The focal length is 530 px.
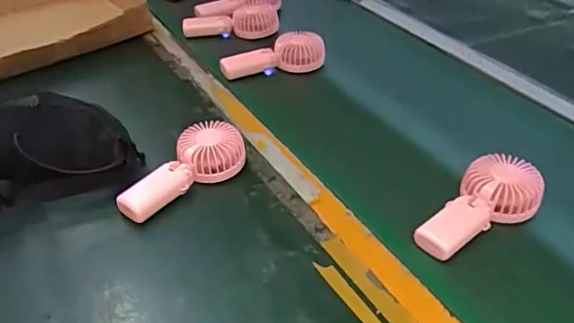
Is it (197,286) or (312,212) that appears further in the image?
(312,212)

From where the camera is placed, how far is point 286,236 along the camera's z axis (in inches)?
23.43

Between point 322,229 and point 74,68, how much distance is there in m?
0.499

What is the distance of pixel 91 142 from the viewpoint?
2.145ft

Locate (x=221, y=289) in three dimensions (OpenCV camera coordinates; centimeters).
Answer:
(-6.9, 13.4, 54.2)

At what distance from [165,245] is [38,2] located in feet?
2.232

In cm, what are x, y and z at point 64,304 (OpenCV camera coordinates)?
(-24.1, 15.5, 54.6)

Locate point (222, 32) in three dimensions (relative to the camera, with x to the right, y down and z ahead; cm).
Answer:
(-12.2, -24.0, 98.4)

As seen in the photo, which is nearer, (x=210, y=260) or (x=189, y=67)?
(x=210, y=260)

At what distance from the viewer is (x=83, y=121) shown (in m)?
0.651

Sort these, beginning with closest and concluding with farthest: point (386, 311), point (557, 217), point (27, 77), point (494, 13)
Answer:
point (386, 311) < point (557, 217) < point (27, 77) < point (494, 13)

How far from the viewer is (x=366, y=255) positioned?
1.897ft

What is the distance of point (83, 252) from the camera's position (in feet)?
1.947

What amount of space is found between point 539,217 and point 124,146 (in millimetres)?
506

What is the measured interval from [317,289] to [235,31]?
0.591m

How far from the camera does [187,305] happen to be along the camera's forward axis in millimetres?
518

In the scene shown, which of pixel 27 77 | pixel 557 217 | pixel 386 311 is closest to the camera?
pixel 386 311

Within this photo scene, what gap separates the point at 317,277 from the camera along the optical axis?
553mm

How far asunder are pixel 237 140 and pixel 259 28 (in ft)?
1.216

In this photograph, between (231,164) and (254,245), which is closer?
(254,245)

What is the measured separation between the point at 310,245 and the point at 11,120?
0.407m

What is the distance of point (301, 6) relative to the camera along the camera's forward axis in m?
1.164

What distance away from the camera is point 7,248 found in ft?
1.915
